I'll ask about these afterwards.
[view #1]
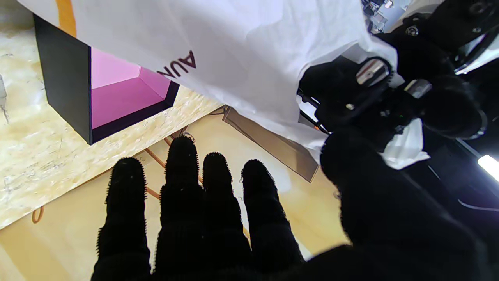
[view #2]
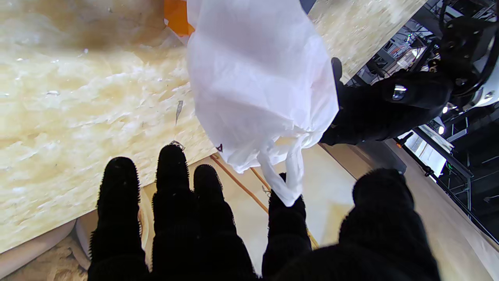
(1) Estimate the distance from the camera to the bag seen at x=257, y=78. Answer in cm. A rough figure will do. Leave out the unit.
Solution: 11
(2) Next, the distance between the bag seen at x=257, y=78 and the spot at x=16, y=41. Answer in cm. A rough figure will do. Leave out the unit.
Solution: 18
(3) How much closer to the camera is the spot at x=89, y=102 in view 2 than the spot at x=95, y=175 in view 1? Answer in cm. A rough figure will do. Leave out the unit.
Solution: 21
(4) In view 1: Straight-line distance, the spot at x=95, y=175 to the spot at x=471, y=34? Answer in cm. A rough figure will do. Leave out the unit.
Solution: 57
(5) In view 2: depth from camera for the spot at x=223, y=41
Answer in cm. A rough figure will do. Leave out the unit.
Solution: 11
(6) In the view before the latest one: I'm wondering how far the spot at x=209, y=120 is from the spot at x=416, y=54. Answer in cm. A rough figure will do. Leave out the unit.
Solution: 63
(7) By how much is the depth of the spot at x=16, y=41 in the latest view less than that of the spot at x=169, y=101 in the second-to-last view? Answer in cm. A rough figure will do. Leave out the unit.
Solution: 17
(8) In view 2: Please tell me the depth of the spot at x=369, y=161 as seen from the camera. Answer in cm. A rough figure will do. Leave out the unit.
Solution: 82
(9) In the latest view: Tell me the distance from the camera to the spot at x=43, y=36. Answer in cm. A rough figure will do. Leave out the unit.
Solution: 16
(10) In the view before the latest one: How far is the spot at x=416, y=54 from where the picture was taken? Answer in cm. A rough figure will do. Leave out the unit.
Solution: 17
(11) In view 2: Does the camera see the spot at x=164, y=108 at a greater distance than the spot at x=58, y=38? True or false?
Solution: True
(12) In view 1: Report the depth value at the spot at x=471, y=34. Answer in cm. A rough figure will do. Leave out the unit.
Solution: 15
